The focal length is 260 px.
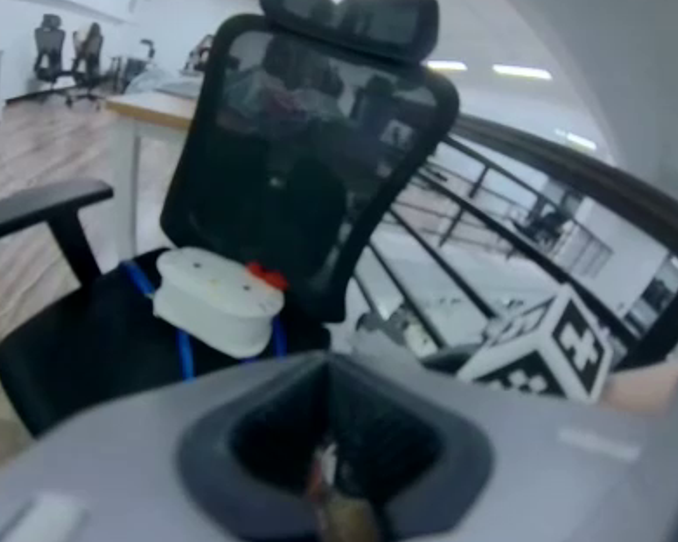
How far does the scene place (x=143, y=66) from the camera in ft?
10.447

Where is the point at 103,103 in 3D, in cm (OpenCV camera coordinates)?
(-332.6, -222.5, 235.7)

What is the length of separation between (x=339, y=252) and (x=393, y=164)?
0.191 m

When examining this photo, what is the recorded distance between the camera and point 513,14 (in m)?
2.270

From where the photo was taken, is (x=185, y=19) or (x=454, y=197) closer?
(x=454, y=197)

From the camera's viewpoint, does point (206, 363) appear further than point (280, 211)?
No

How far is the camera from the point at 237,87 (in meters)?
0.409

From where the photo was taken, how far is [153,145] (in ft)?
6.518

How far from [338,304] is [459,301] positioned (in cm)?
227.4

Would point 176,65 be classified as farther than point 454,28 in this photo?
Yes

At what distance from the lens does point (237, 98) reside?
41.5cm

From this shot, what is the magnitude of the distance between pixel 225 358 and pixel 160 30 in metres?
6.515

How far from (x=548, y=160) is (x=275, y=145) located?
0.573m

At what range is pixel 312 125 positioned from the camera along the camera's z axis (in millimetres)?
425

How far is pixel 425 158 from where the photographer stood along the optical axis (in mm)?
427

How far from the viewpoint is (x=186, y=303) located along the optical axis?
0.394m

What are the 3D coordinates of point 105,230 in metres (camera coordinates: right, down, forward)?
(-1.174, -0.161, 1.023)

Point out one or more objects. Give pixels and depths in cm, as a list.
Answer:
- chair [285,162]: 44.9 cm
